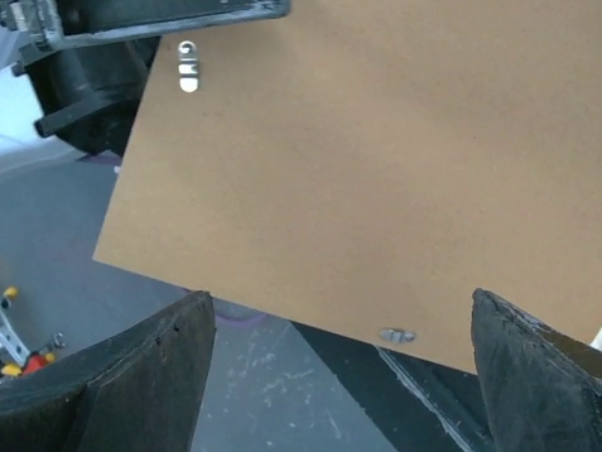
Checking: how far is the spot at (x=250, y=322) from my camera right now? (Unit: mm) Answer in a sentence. Seen from the camera, the spot at (x=250, y=322) lies at a depth of 493 mm.
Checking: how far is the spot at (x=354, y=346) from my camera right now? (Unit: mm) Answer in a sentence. Seen from the camera, the spot at (x=354, y=346) lies at a depth of 437 mm.
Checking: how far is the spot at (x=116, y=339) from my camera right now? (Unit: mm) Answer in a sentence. Seen from the camera, the spot at (x=116, y=339) lies at a depth of 109 mm.
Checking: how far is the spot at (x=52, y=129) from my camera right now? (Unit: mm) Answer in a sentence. Seen from the camera, the spot at (x=52, y=129) lies at a depth of 364 mm.
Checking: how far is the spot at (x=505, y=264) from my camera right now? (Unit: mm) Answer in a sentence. Seen from the camera, the spot at (x=505, y=264) lies at a depth of 307 mm.
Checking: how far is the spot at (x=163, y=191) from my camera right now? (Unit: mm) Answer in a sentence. Seen from the camera, the spot at (x=163, y=191) lies at a depth of 269 mm.
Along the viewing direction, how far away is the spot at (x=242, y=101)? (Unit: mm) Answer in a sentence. The distance between the lens and the spot at (x=242, y=101) is 249 mm.
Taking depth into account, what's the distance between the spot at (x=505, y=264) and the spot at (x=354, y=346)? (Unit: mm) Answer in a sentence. The 3D distance between the spot at (x=505, y=264) and the spot at (x=354, y=346) comes to 167 mm.
